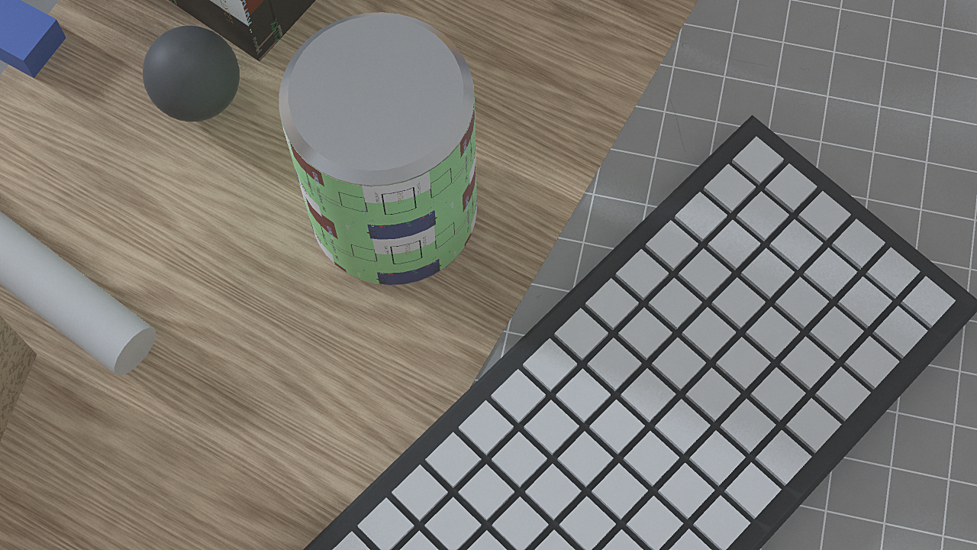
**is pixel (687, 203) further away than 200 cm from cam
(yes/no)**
No

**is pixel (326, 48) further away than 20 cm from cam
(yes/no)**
Yes

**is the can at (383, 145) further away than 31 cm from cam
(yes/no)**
Yes

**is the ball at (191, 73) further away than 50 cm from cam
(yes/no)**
Yes

